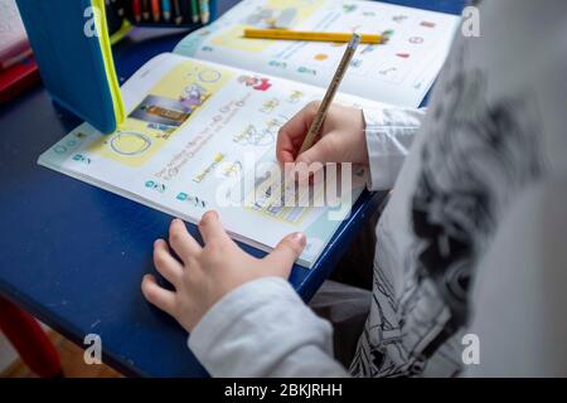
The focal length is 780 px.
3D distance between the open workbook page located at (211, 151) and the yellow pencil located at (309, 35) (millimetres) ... 237
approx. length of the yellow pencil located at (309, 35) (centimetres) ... 16.2
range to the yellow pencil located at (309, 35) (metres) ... 0.908
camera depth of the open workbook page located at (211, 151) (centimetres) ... 75.1
